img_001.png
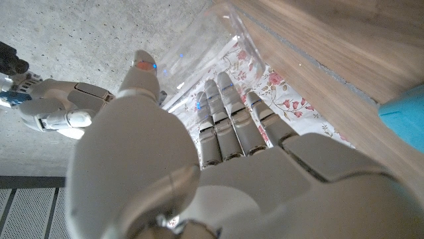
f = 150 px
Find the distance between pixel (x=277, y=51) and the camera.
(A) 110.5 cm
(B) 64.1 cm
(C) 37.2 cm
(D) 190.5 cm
C
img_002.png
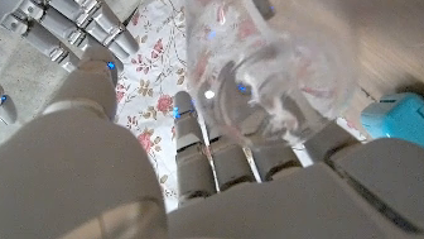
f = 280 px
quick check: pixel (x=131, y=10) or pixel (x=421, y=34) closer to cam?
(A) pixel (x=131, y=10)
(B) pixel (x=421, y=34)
B
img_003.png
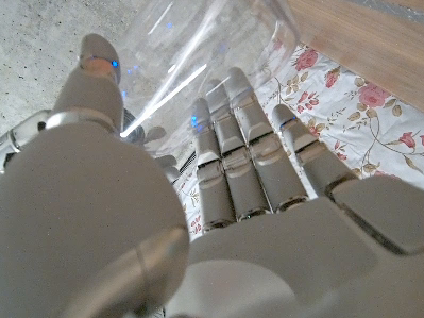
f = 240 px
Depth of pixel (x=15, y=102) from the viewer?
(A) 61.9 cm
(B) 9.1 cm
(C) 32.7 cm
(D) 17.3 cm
A
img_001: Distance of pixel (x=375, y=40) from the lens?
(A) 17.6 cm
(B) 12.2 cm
B
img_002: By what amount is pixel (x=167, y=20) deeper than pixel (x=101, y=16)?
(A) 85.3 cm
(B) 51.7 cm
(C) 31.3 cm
B
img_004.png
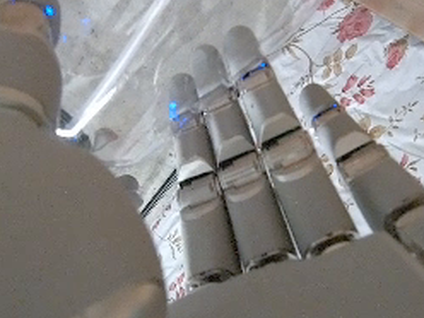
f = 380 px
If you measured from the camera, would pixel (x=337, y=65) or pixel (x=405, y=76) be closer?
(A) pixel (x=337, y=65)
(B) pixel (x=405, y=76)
B
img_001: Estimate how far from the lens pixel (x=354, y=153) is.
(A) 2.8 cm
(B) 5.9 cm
B
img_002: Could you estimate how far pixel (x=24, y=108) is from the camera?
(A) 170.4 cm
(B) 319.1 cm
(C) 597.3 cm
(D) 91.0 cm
D
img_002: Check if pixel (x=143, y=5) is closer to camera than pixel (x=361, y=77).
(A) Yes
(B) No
B
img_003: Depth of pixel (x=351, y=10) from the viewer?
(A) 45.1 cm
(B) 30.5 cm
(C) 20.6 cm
B
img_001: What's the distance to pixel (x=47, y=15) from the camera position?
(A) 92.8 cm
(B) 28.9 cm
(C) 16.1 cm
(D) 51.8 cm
D
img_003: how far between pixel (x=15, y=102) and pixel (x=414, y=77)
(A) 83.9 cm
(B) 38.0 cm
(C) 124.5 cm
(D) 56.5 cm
A
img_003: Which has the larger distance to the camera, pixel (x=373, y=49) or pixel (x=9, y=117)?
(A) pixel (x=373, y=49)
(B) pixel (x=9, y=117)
B
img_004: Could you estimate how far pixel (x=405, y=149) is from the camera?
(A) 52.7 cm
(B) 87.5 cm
A
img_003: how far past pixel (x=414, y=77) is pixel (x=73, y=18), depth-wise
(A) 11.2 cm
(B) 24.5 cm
B
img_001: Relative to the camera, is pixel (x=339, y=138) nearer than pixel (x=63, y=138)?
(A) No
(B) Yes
B
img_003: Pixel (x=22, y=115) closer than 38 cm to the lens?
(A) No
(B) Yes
A
